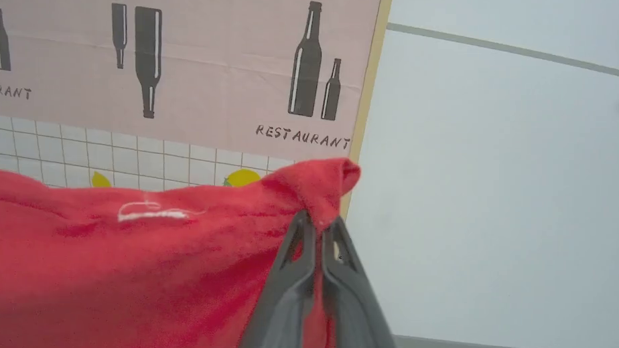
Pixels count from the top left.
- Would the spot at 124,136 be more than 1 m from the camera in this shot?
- no
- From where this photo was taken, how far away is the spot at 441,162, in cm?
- 73.6 cm
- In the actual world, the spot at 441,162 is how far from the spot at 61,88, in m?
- 0.760 m
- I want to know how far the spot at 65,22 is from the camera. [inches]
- 21.5 in
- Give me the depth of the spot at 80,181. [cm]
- 62.6 cm
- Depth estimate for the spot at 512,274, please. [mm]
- 840 mm
